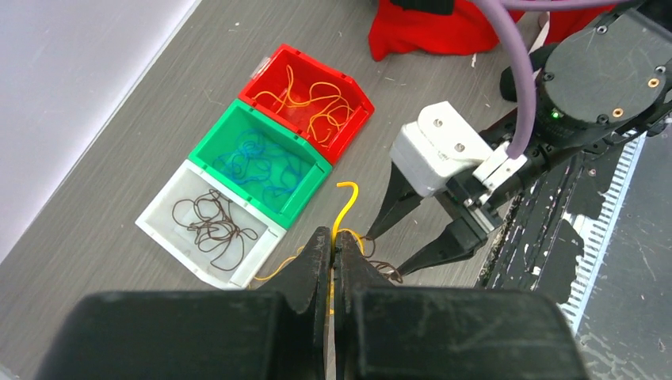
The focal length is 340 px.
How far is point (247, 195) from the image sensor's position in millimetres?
487

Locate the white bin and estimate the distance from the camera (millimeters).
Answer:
[178,253], 477 millimeters

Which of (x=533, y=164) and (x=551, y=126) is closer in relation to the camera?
(x=551, y=126)

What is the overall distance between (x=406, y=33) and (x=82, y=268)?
0.68 m

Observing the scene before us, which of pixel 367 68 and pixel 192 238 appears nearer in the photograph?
pixel 192 238

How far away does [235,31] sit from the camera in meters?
0.67

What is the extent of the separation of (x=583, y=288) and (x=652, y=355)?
0.11 metres

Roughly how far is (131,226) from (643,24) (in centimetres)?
66.5

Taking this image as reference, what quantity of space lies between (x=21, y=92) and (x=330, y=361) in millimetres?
669

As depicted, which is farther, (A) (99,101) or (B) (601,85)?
(A) (99,101)

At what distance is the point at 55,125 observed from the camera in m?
0.58

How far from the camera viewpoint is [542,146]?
239 mm

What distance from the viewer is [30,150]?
1.850ft

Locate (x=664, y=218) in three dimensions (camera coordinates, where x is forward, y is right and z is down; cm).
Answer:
(48.7, 47.2, 3.8)

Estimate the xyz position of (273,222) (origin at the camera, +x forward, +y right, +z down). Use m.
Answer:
(0.503, -0.092, 0.045)

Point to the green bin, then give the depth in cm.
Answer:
(305, 193), 52.3 cm

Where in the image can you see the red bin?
(349, 134)

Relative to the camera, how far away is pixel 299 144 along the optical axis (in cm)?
50.2

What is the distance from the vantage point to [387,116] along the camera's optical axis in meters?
0.58

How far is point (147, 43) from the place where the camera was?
66.3 centimetres
